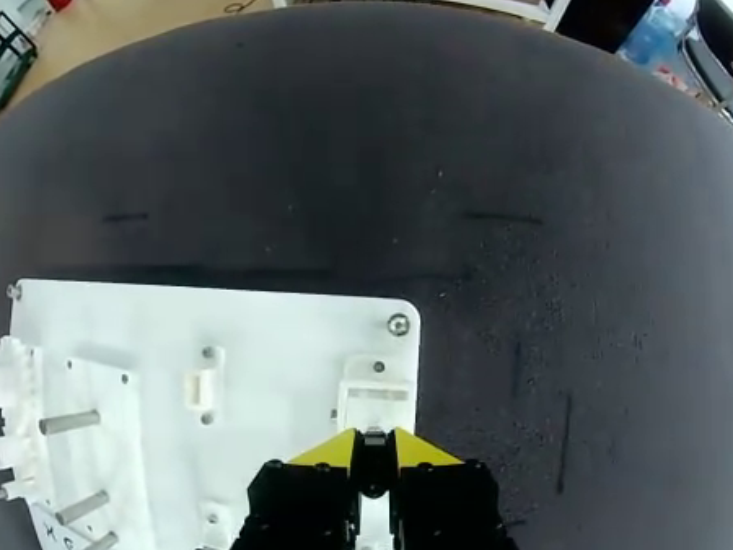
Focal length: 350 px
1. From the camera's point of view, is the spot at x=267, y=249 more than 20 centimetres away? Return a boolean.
False
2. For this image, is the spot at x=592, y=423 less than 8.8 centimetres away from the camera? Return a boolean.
False
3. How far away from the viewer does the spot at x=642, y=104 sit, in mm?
181 millimetres.
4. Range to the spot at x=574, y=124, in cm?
17.5 centimetres.
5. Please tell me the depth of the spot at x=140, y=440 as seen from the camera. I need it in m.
0.137 metres.
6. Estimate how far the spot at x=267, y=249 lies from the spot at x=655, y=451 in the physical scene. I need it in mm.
254 millimetres.
